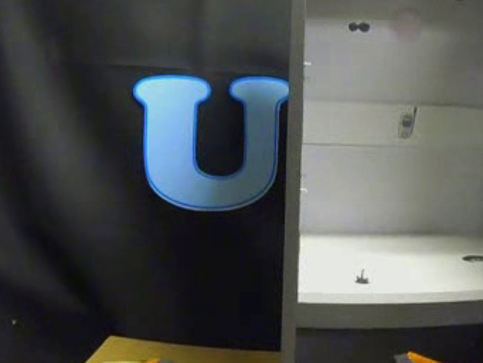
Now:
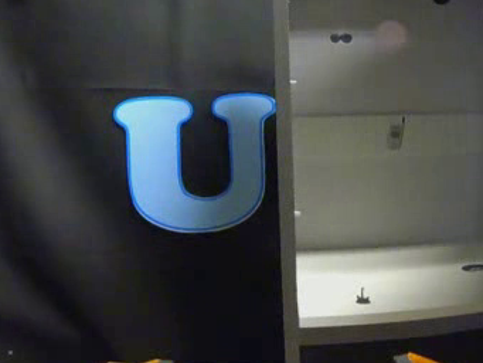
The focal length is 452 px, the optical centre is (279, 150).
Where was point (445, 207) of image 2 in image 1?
[450, 198]
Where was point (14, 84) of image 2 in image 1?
[38, 58]
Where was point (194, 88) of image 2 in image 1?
[213, 70]
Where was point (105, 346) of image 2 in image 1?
[108, 318]
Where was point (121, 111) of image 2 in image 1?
[141, 88]
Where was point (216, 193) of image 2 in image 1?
[228, 173]
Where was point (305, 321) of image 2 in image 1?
[303, 299]
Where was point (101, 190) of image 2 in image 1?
[116, 165]
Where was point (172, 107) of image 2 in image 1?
[190, 86]
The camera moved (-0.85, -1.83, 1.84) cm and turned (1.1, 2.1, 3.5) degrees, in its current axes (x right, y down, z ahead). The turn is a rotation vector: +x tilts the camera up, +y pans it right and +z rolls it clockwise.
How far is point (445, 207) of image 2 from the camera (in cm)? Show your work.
In image 1: (450, 198)
Lens distortion: too large to triangulate
Depth ~ 74.2 cm
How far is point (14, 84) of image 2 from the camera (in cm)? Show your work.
In image 1: (38, 58)
Lens distortion: too large to triangulate
Depth ~ 85.6 cm
